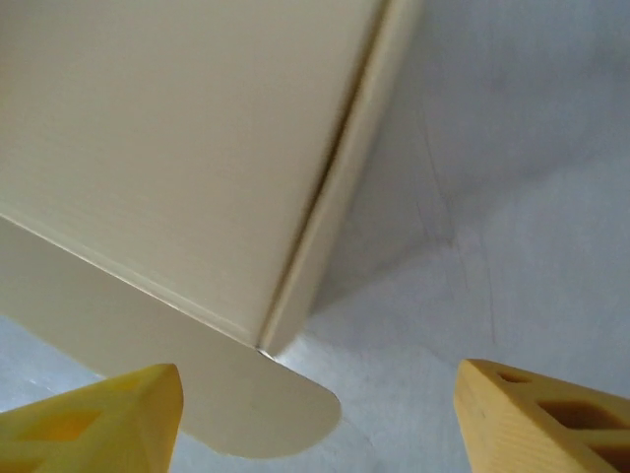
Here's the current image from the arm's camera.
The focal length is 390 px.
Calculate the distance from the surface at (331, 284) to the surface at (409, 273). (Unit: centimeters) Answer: Straight line: 3.4 centimeters.
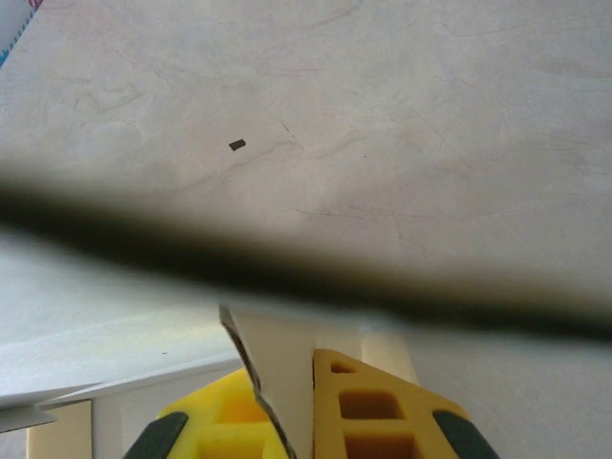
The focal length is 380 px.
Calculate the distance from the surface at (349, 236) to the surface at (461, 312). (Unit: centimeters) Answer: Straight line: 8.3 centimeters.
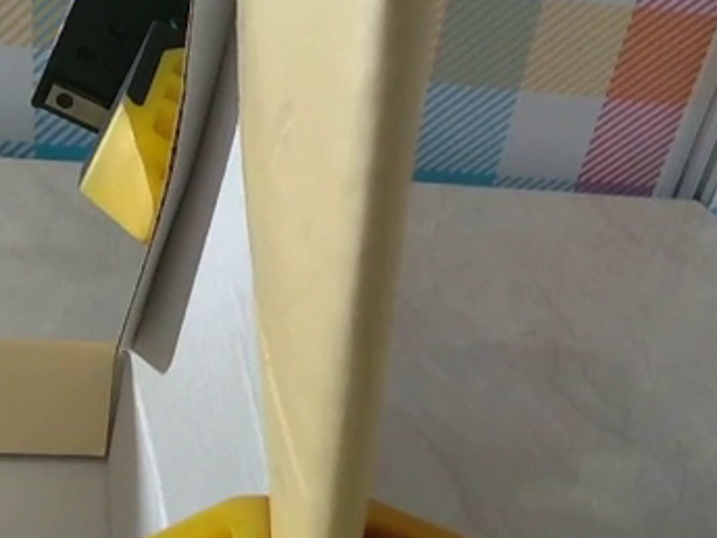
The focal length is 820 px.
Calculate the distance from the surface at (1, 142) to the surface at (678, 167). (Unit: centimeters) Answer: Straight line: 65.1 centimeters.
